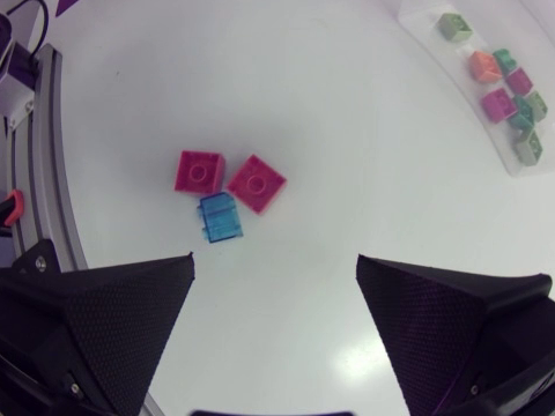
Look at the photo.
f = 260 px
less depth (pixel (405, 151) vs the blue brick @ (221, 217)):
blue brick @ (221, 217)
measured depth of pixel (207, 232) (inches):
6.8
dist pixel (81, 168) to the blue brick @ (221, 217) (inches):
6.9
